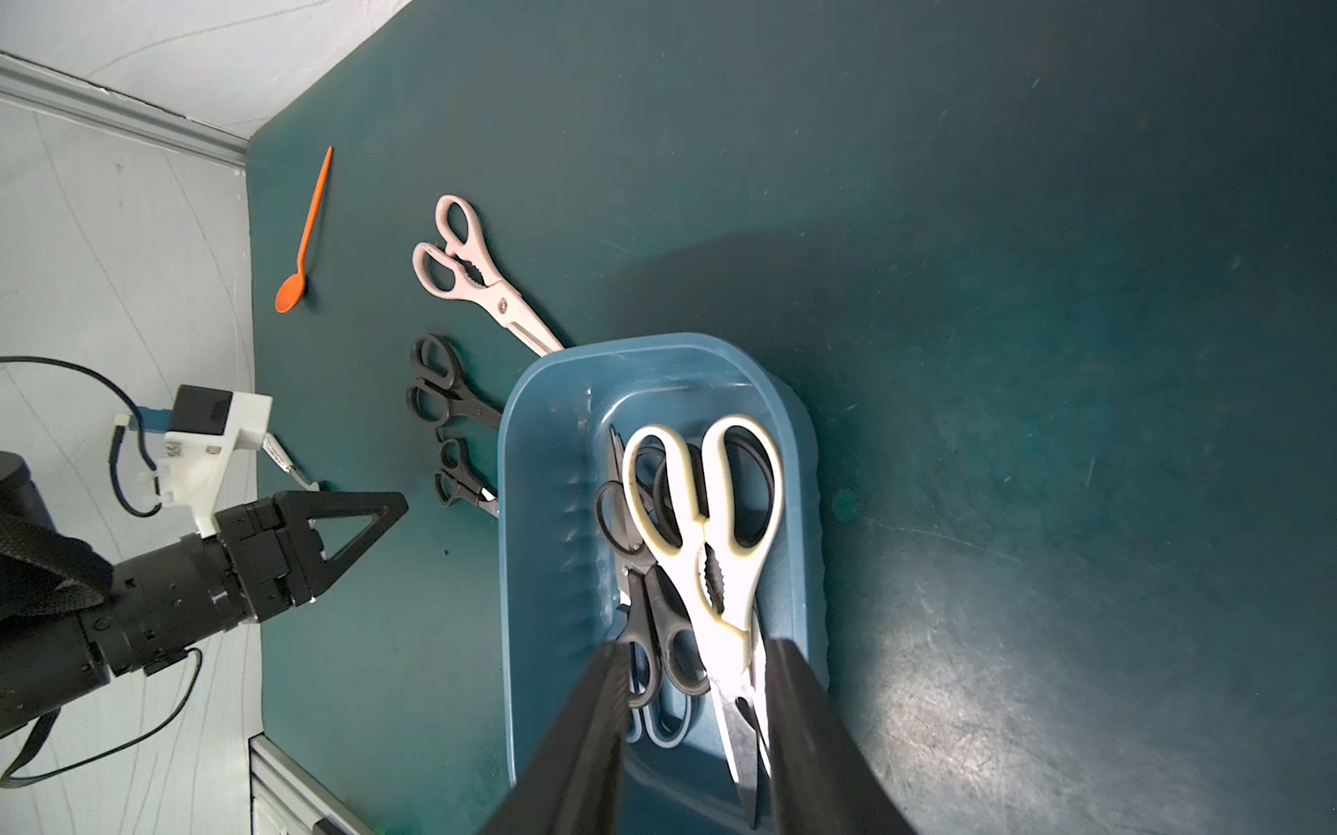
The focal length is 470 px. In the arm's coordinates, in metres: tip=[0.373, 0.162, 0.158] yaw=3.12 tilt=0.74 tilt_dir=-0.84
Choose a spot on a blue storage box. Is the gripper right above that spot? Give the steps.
Blue storage box: at (707, 387)
Where the gripper would land: (677, 677)
Offset right in the image ≈ -0.072 m (measured in the arm's xy plane; from this camera angle, the point appears right of the landing spot)
Offset up in the image ≈ 0.071 m
Image right, in the arm's axes = (cos(yaw), sin(yaw)) = (cos(3.12), sin(3.12)) = (-1.000, 0.022)
Image up, in the arm's axes = (-sin(yaw), cos(yaw)) = (-0.022, -1.000)
Move = offset right × image right + offset up × image up = -0.072 × (-1.000, 0.022) + 0.071 × (-0.022, -1.000) = (0.070, -0.073) m
Goal = tip + move = (0.373, 0.162) + (0.070, -0.073) = (0.443, 0.089) m
Length of the move = √(0.070² + (-0.073)²) = 0.101 m
Lined up (within 0.02 m)? 0.101 ≥ 0.02, so no
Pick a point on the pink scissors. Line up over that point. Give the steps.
Pink scissors: at (494, 293)
Where the gripper would land: (677, 677)
Offset right in the image ≈ -0.240 m
Offset up in the image ≈ 0.142 m
Image right, in the arm's axes = (cos(yaw), sin(yaw)) = (cos(3.12), sin(3.12)) = (-1.000, 0.022)
Image up, in the arm's axes = (-sin(yaw), cos(yaw)) = (-0.022, -1.000)
Move = offset right × image right + offset up × image up = -0.240 × (-1.000, 0.022) + 0.142 × (-0.022, -1.000) = (0.237, -0.147) m
Goal = tip + move = (0.373, 0.162) + (0.237, -0.147) = (0.610, 0.015) m
Length of the move = √(0.237² + (-0.147)²) = 0.279 m
Lined up before the move (within 0.02 m)? 0.279 ≥ 0.02, so no
